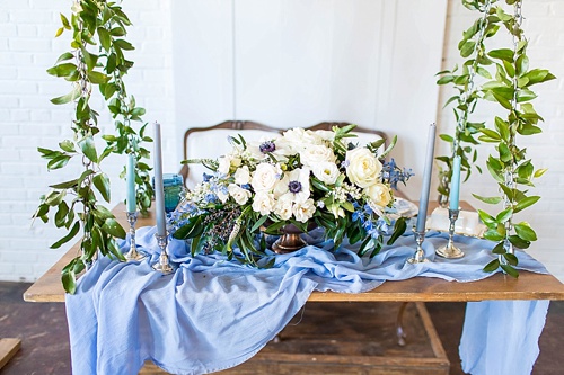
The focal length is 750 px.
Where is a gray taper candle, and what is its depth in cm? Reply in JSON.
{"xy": [159, 184], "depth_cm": 189.4}
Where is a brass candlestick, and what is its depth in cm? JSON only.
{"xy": [450, 243], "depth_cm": 208.4}
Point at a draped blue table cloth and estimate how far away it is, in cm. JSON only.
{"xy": [266, 302], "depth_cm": 185.5}
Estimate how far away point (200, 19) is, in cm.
296.6
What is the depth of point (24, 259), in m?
3.30
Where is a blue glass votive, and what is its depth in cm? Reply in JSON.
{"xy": [172, 189], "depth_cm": 230.3}
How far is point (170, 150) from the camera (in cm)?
317.0
